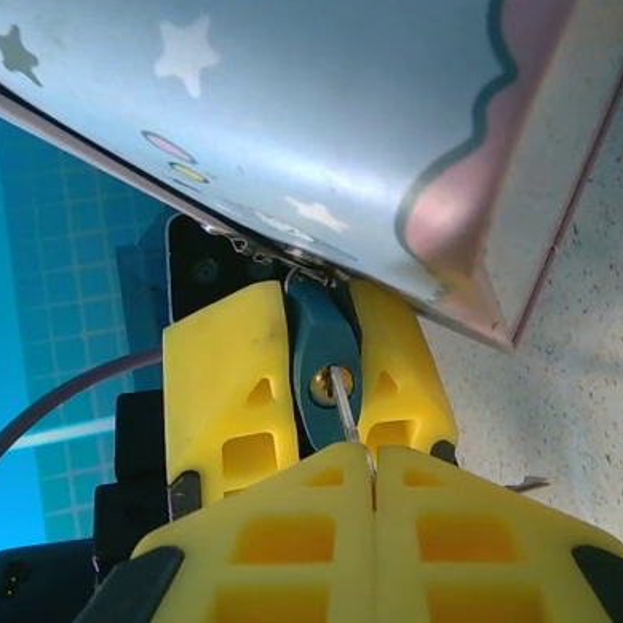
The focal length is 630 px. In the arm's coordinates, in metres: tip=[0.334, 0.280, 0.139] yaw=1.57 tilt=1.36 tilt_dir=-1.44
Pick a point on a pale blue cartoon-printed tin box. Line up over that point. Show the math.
Pale blue cartoon-printed tin box: at (312, 48)
Spot straight below the gripper: right of the picture
Gap right in the picture ≈ 0.008 m (measured parallel to the ground, though from here the point appears left of the landing spot)
Gap up in the picture ≈ 0.067 m
Picture right, in the arm's axes = (cos(yaw), sin(yaw)) = (cos(1.57), sin(1.57)) = (0.001, 1.000)
Picture up, in the arm's axes = (-sin(yaw), cos(yaw)) = (-1.000, 0.001)
Move = gap right * picture right + gap up * picture up = 0.008 * (0.001, 1.000) + 0.067 * (-1.000, 0.001) = (-0.067, 0.008) m
New position = tip + move = (0.334, 0.280) + (-0.067, 0.008) = (0.267, 0.288) m
Distance to move = sqrt((-0.067)^2 + 0.008^2) = 0.067 m
Lined up before the move (within 0.02 m)? 0.067 >= 0.02, so no
